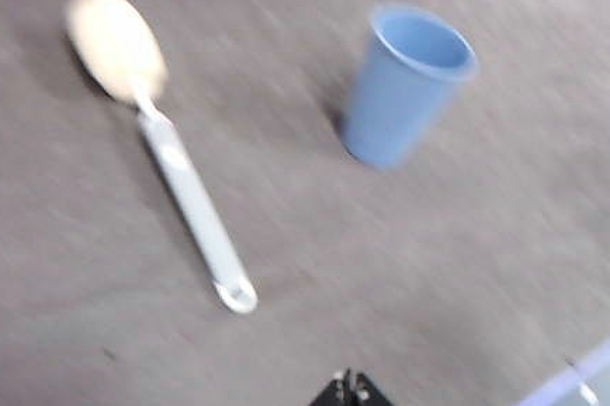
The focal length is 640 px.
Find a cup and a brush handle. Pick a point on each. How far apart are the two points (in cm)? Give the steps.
Cup: at (398, 103), depth ≈ 47.6 cm
Brush handle: at (235, 290), depth ≈ 39.6 cm
Offset across the image ≈ 17.4 cm
Depth offset = 47.6 - 39.6 = 8.0 cm
Straight-line distance = √(offset across the image² + depth offset²) = √(17.4² + 8.0²) = 19.2 cm
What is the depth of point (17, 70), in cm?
45.5
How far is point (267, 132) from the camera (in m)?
0.506
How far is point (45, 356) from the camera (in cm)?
33.5
